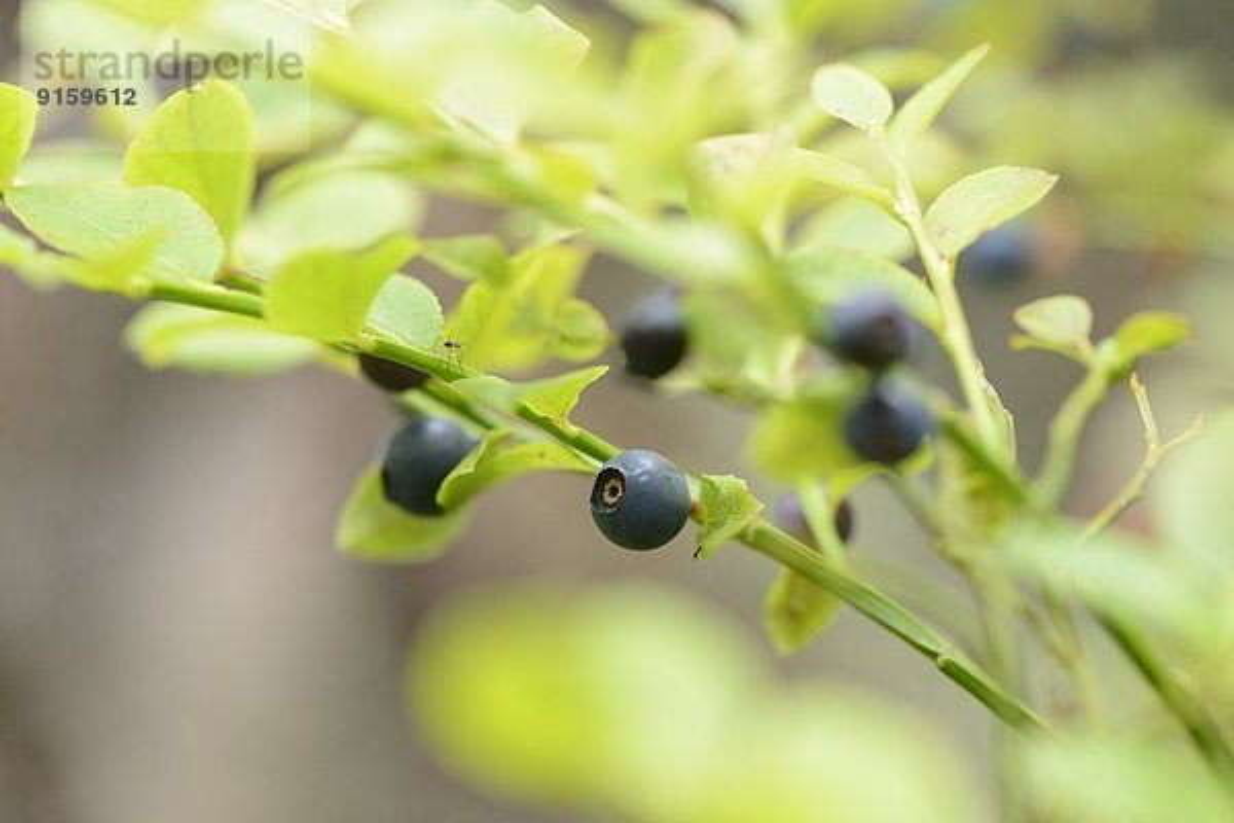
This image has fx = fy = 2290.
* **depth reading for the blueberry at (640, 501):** 6.7 inches.
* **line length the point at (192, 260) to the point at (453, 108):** 0.9 inches.
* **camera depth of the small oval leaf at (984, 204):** 6.7 inches.
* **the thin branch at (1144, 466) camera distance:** 6.9 inches.
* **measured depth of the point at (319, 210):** 8.8 inches.
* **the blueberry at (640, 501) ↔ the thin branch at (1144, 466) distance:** 1.5 inches.
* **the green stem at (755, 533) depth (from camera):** 6.8 inches.
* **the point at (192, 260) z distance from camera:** 6.6 inches.
